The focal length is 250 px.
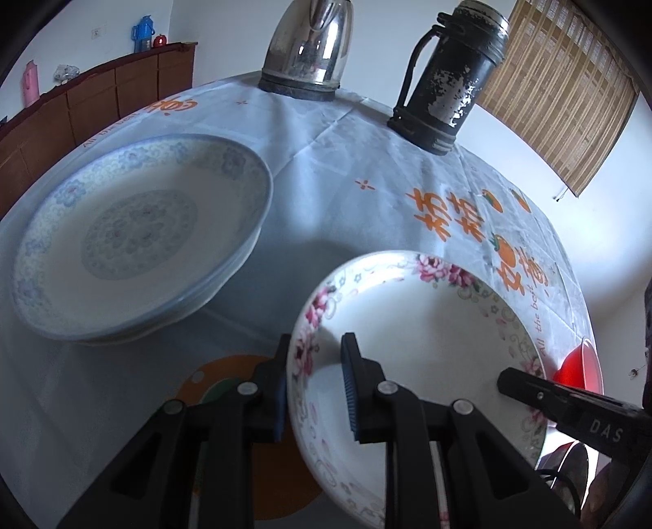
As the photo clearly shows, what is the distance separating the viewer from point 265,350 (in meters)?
0.127

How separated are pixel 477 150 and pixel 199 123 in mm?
1769

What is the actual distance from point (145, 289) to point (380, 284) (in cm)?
13.3

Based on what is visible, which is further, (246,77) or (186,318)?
(246,77)

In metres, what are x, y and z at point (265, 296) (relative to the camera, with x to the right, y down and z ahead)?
(-0.031, 0.011, 0.144)

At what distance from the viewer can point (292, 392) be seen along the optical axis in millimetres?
86

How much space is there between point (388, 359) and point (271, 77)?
1.605ft

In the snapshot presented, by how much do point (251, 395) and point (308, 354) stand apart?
42 mm

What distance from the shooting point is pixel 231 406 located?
0.069 metres

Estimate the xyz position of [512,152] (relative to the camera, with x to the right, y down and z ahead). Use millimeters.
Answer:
(1339, -873, 1168)

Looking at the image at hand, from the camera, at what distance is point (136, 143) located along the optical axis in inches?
5.60

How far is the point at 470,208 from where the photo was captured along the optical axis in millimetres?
293

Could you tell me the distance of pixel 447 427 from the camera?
0.203ft

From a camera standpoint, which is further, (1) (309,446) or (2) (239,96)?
(2) (239,96)

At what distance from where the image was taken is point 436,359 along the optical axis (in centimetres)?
14.5

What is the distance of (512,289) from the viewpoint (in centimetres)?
22.5

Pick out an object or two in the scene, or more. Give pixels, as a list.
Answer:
- steel kettle [309,49]
- brown cabinet [82,101]
- red bowl [578,361]
- worn black thermos [448,77]
- bamboo blind [558,89]

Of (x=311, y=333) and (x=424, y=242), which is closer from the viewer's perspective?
(x=311, y=333)
